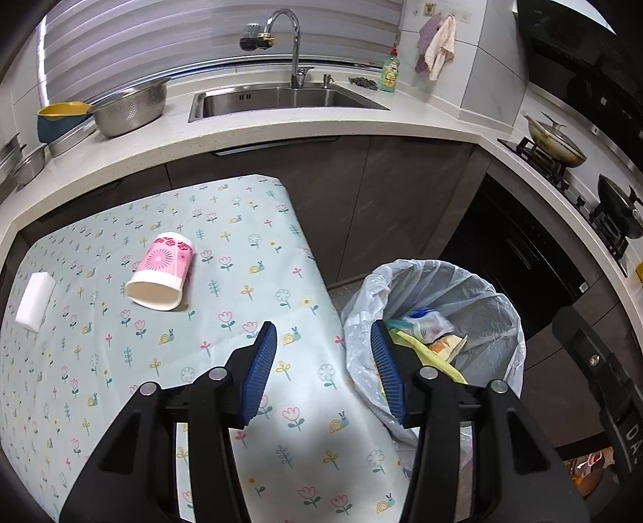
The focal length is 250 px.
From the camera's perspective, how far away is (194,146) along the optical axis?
412mm

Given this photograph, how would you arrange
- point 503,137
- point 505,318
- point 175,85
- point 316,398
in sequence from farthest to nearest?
point 503,137 > point 175,85 > point 505,318 > point 316,398

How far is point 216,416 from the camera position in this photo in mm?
56

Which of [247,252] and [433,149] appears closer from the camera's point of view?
[247,252]

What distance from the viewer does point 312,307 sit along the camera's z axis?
263 mm

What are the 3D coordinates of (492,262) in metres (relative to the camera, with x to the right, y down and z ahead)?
(0.712, 0.006, 0.858)

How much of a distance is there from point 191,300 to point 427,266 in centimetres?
30.0

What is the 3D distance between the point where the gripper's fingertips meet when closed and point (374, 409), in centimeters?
12.6

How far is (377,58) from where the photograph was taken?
908mm

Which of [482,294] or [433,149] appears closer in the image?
[482,294]

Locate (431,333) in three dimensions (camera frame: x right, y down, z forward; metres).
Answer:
(0.166, 0.110, 0.342)

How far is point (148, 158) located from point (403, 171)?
712 millimetres

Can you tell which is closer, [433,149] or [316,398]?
[316,398]

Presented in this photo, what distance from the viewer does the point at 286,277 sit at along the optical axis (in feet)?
0.943

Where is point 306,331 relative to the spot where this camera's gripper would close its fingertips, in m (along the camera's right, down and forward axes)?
(-0.016, 0.037, 0.115)

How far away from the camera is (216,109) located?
0.734 meters

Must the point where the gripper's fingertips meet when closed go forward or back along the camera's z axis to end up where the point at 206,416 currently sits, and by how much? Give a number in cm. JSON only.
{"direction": "back", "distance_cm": 7.5}

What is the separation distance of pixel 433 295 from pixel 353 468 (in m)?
0.273

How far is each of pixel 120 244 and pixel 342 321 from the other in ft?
1.157

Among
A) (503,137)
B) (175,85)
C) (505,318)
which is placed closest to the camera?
(505,318)

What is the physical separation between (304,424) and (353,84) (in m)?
1.207

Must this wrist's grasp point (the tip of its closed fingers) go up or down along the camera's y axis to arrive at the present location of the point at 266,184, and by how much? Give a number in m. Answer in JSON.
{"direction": "up", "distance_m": 0.170}

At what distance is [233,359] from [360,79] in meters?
1.164

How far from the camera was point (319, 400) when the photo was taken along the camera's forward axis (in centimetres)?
20.1

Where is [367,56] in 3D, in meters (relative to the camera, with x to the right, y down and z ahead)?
(0.223, -1.003, 0.894)

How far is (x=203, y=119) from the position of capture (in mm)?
464

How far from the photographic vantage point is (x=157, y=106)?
18.36 inches
